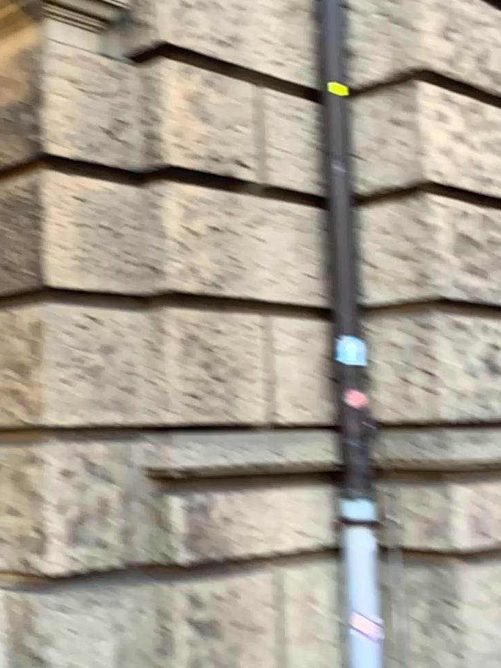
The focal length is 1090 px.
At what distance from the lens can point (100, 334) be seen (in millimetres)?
4085

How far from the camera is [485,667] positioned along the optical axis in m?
4.54

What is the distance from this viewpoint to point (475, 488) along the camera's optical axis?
4.65 m

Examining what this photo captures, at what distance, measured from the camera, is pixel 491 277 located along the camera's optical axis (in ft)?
15.8

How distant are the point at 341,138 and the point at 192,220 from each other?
90 cm

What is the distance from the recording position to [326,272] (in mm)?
4814

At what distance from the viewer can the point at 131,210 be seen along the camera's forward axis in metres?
4.22

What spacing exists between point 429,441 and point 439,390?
0.22 m

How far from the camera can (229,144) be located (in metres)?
4.52

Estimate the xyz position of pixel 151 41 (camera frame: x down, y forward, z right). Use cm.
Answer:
(-119, 432, -40)

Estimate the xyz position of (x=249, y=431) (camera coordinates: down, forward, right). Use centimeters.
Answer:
(39, 446, -1)

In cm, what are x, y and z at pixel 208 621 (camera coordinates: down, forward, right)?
(108, 424, -16)

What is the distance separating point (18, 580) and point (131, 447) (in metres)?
0.63

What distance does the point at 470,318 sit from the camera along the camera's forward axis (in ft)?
15.6

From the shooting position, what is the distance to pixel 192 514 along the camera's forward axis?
168 inches
